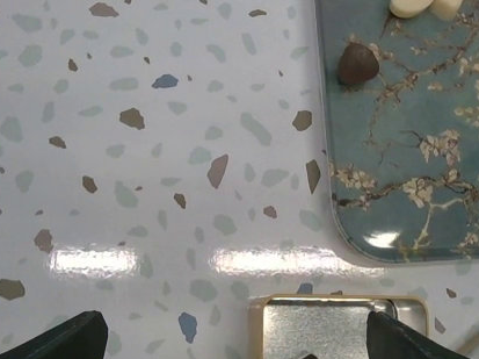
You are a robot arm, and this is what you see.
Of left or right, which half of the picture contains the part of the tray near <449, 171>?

right

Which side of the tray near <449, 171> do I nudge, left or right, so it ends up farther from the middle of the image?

left

